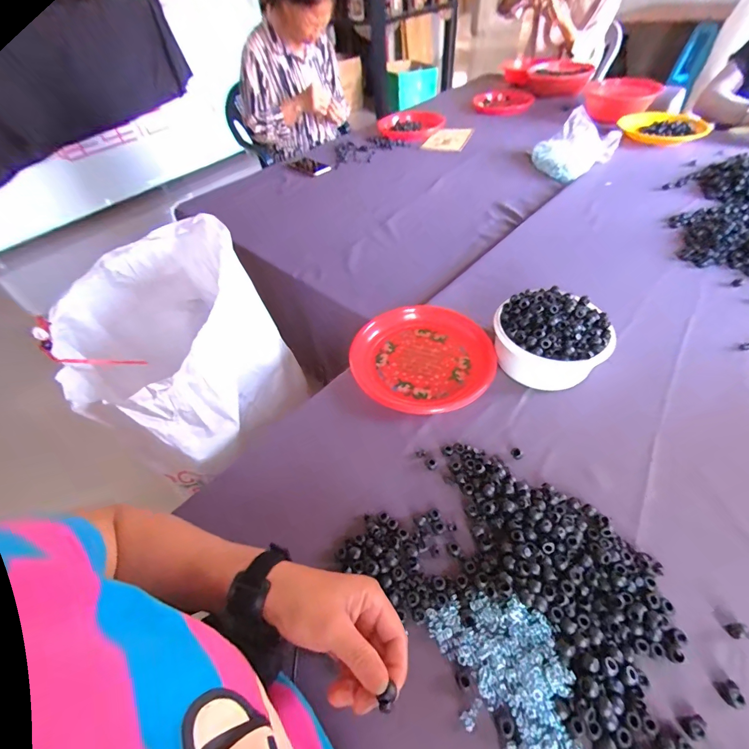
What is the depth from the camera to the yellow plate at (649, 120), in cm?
114.7
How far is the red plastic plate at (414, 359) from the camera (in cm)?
58.7
